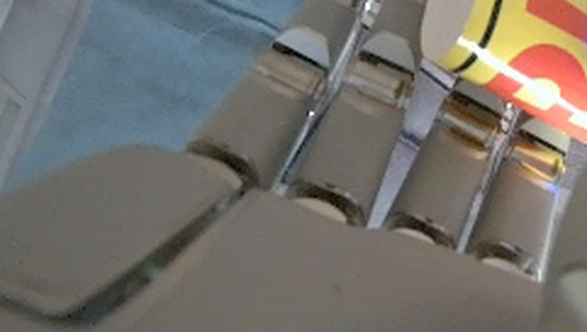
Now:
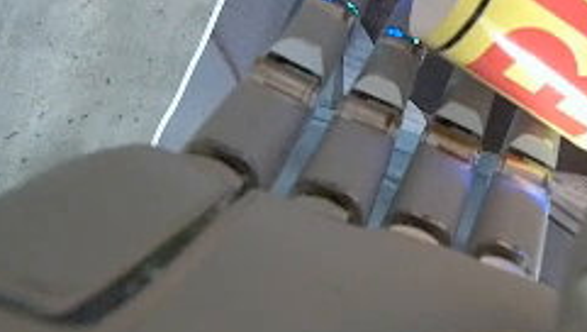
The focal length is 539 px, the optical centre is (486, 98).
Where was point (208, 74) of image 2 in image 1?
out of view
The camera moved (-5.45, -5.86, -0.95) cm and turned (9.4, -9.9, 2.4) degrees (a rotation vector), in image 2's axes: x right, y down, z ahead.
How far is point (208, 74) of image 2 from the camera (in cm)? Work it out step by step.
Match in image 1: out of view, so can't triangulate
Depth ≈ 49.8 cm
